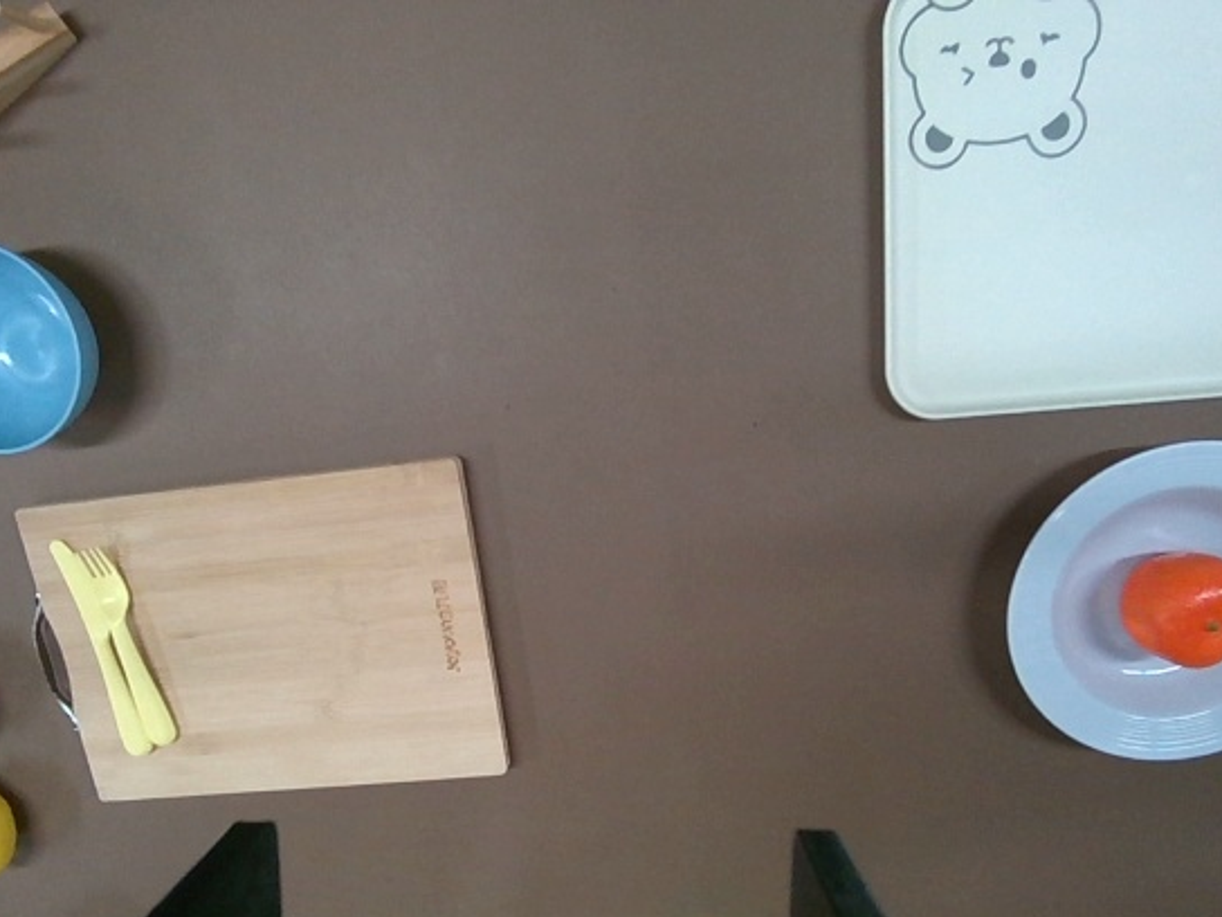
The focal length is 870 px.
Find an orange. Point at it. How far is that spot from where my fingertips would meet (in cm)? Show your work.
Where the fingertips would meet: at (536, 878), depth ≈ 16.4 cm
Orange: at (1191, 607), depth ≈ 53.6 cm
Forward = object depth − fingertip depth = 53.6 − 16.4 = 37.2 cm
Right of the fingertips ≈ 38.3 cm
Down from the fingertips ≈ -2.6 cm
Straight-line distance = √(forward² + right² + down²) = √(37.2² + 38.3² + (-2.6)²) = 53.5 cm
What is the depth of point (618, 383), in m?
0.585
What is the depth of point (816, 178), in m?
0.544
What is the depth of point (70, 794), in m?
0.695
